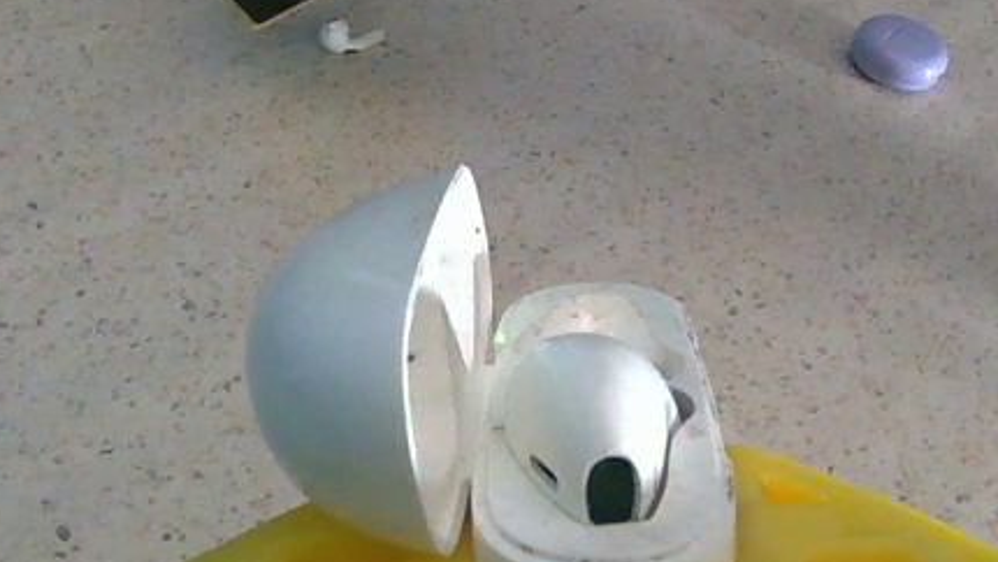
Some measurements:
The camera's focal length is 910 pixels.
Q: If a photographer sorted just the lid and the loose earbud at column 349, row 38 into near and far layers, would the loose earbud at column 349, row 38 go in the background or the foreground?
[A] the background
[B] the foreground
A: A
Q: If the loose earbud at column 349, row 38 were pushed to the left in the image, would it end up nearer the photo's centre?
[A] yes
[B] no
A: B
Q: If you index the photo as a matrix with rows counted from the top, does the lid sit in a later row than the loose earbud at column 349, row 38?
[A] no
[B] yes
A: B
